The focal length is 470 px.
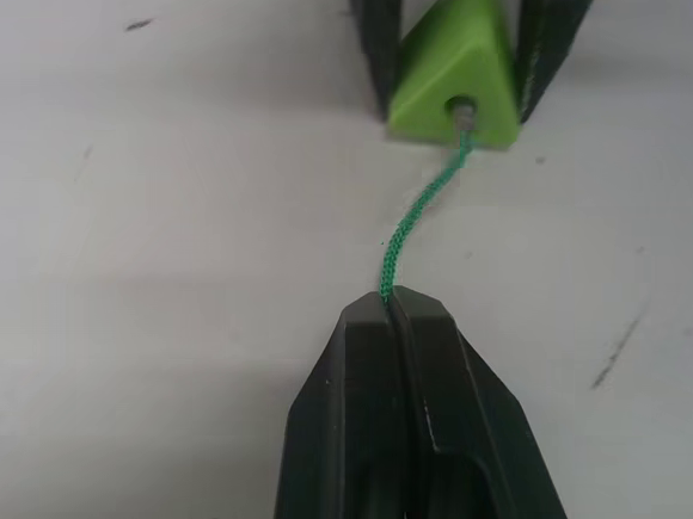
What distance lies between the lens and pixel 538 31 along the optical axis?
0.321 feet

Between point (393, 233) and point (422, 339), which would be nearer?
point (422, 339)

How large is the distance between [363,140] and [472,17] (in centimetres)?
3.7

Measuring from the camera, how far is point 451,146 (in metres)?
0.116

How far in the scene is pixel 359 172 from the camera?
0.114 m

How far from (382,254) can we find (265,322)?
2.9cm

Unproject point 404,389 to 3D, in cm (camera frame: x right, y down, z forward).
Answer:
(0.8, 1.8, 6.6)

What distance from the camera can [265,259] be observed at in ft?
0.342

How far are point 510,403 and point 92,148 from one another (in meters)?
0.113

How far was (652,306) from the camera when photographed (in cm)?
10.1

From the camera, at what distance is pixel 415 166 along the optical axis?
0.376ft

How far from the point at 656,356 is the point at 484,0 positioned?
8.3 cm

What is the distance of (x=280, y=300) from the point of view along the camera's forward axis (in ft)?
0.327

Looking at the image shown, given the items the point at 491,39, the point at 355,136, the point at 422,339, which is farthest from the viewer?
the point at 355,136

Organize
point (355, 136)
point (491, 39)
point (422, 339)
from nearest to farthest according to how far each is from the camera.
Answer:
point (422, 339)
point (491, 39)
point (355, 136)

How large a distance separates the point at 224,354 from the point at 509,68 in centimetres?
8.7

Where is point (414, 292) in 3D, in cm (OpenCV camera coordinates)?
(1.3, 0.6, 9.2)

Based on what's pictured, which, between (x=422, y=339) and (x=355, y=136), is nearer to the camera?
(x=422, y=339)

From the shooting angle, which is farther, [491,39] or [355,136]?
[355,136]

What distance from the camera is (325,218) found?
0.108 meters

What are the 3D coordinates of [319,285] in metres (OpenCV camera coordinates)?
(-0.006, 0.006, 0.100)

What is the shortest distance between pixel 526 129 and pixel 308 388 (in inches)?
3.47

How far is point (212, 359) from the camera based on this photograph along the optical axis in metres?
0.094
